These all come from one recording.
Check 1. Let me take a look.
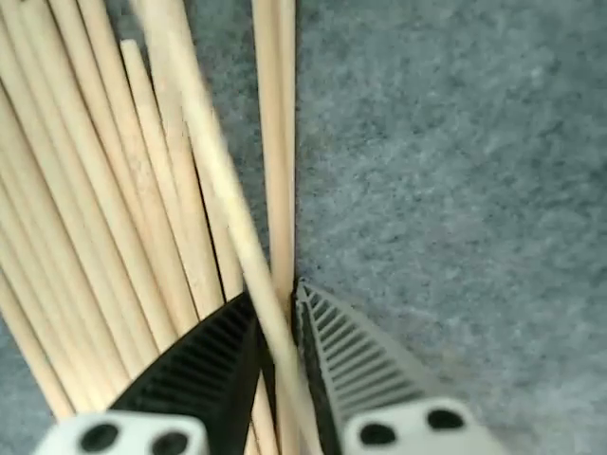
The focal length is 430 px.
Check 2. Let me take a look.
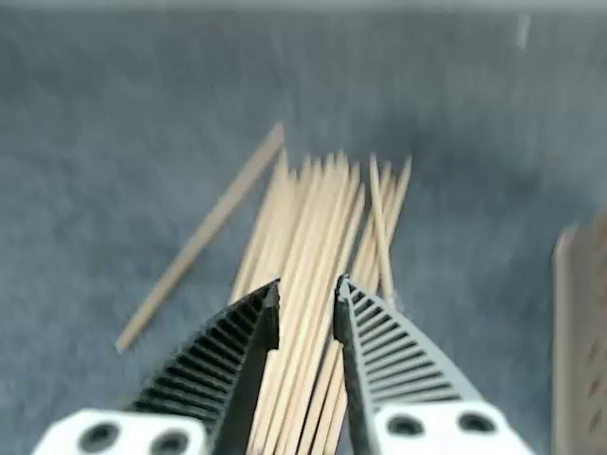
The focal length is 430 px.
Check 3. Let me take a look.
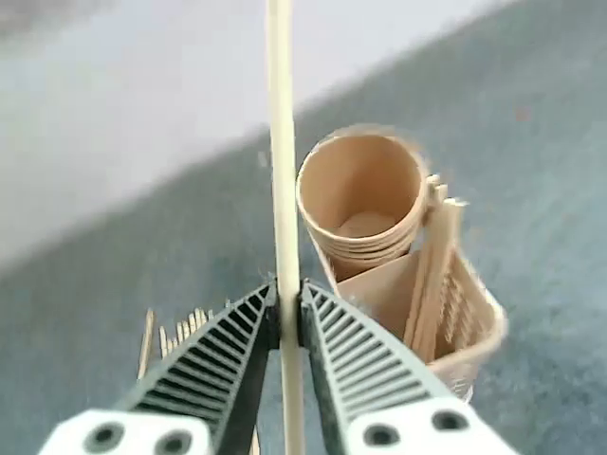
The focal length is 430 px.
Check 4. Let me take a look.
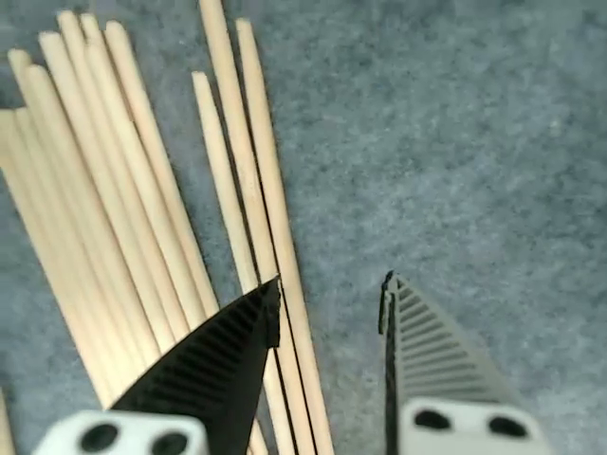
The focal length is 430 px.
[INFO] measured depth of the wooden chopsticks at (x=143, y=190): 127 millimeters
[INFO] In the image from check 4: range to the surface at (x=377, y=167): 123 millimeters
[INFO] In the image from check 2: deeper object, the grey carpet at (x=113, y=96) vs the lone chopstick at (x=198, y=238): the grey carpet
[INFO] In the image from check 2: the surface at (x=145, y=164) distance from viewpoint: 329 millimeters
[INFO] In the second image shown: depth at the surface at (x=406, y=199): 288 millimeters
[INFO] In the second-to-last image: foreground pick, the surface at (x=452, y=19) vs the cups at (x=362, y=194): the cups at (x=362, y=194)
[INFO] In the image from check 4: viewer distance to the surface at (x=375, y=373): 142 millimeters
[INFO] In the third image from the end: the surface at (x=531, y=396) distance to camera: 222 millimeters
